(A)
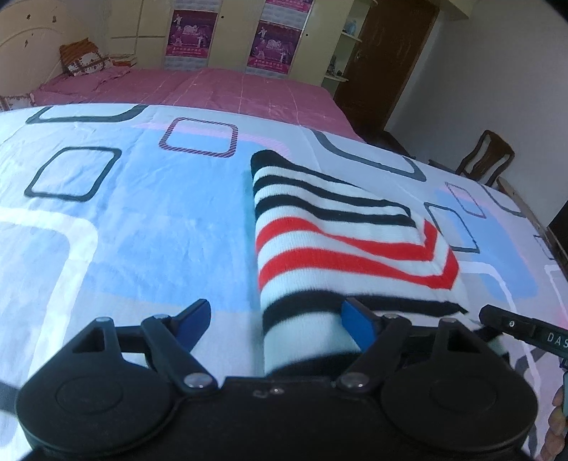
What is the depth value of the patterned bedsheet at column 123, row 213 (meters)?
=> About 0.219 metres from the camera.
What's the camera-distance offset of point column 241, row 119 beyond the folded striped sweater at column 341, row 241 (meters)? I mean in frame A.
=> The gap is 0.222 metres.
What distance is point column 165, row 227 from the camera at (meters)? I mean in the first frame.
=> Approximately 0.225 metres.
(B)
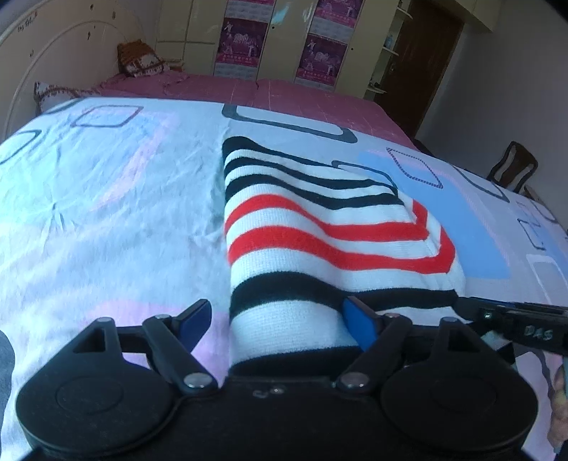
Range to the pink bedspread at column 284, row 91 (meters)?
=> Somewhere near 1.464 metres.
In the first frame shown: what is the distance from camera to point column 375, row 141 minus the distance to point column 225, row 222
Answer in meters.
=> The gap is 2.671 metres.
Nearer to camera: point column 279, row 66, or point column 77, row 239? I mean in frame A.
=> Point column 77, row 239 sits closer.
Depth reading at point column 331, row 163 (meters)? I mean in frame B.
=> 0.375 metres, roughly.
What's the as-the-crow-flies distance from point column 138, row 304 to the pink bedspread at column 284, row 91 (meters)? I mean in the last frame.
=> Somewhere around 1.590 metres.
